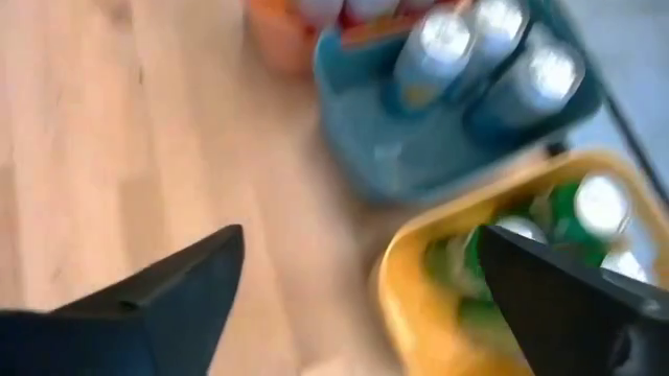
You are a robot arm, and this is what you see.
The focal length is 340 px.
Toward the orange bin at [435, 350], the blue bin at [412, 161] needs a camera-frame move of 0.4 inches right, 8.2 inches down and 2.6 inches back.
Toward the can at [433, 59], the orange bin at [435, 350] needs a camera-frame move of 0.5 inches left, 11.8 inches up and 1.4 inches back.
